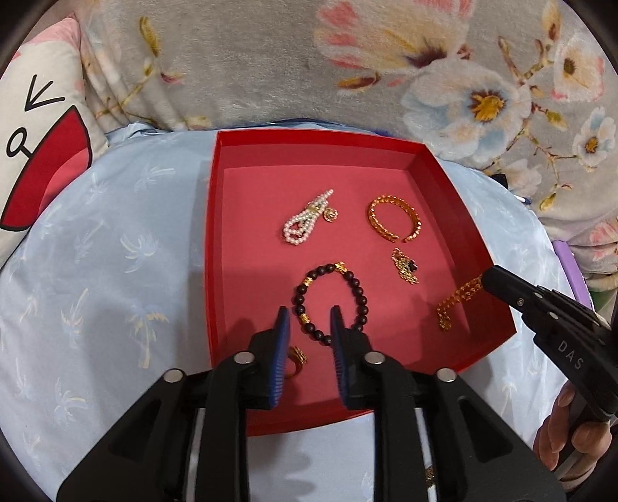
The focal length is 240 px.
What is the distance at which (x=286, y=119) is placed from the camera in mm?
315

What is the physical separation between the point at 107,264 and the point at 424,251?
318 mm

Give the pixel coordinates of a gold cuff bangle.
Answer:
(394, 218)

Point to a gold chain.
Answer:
(457, 299)

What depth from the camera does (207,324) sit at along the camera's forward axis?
0.114m

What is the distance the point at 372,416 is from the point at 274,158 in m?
0.255

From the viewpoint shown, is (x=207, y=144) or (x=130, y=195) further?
(x=207, y=144)

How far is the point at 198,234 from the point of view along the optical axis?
0.655 ft

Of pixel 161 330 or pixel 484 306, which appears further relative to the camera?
pixel 484 306

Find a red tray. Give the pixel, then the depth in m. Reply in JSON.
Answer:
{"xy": [460, 241], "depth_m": 0.218}

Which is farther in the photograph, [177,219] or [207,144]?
[207,144]

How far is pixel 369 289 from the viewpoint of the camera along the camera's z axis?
196mm

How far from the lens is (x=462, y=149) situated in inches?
12.62

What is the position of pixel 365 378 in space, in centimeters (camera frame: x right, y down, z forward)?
(1.9, 4.2, 6.9)

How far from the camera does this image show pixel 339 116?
30.7cm

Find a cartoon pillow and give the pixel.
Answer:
[34,147]

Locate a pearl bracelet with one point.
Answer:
(306, 222)

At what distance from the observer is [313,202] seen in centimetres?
21.5

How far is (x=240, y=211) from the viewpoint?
8.28 inches

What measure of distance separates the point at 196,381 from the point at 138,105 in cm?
40.4

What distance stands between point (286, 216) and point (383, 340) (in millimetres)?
137

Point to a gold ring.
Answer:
(296, 357)

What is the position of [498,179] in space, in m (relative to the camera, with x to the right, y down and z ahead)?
(0.384, -0.145, 0.354)
